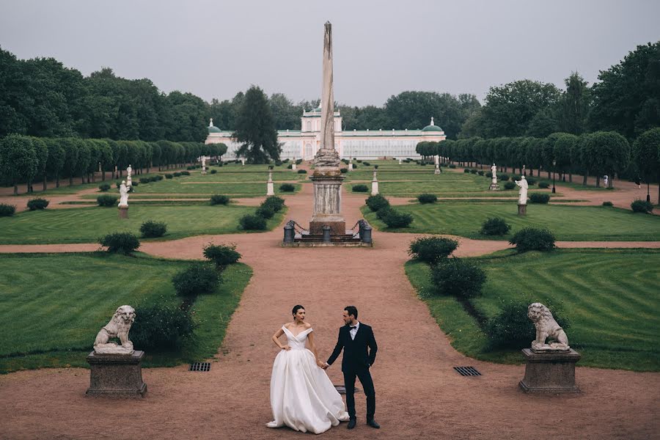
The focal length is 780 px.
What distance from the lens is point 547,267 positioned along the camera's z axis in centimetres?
2516

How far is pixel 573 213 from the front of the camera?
4394cm

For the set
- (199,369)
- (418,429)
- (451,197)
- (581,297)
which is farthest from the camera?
(451,197)

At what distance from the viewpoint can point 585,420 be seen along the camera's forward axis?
11.3 meters

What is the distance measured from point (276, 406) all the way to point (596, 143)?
56.8m

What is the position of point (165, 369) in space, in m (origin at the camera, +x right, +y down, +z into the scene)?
(-3.10, 2.82, 14.63)

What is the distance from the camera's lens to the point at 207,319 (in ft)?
61.0

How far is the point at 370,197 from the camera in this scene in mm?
47156

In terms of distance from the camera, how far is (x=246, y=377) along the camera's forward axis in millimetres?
14117

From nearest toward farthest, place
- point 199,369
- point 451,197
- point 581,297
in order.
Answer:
point 199,369 → point 581,297 → point 451,197

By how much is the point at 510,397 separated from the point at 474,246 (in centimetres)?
1861

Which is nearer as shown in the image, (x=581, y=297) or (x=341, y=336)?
(x=341, y=336)

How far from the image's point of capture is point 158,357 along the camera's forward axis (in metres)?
15.3

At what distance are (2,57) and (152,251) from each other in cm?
4877

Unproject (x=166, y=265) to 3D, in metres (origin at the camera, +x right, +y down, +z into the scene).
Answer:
(-5.60, 1.57, 26.59)

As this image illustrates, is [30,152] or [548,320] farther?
[30,152]

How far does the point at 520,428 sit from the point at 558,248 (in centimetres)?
1897

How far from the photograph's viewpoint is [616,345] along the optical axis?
51.7ft

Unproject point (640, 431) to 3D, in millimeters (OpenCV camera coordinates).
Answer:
(4261, 2903, 10680)

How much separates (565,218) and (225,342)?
1123 inches

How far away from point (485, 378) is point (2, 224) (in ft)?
106

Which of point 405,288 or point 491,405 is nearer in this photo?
point 491,405

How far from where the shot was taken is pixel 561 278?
2331 centimetres
